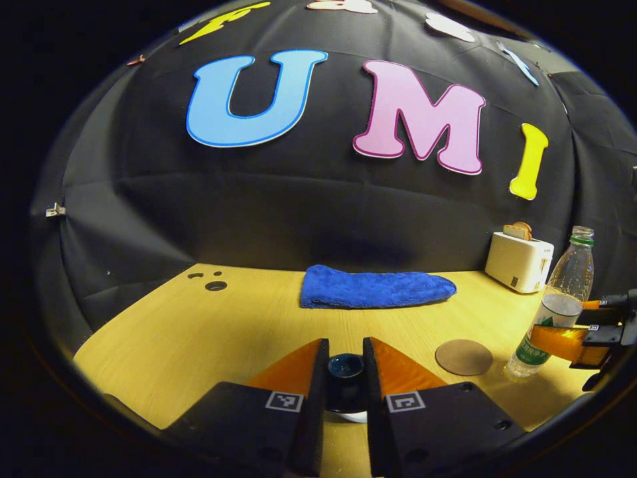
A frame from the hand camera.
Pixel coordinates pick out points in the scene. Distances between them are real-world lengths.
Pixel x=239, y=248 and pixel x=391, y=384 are 0.518 m apart.
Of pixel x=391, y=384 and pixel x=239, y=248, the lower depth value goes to pixel x=391, y=384.
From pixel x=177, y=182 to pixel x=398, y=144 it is 0.524 m.
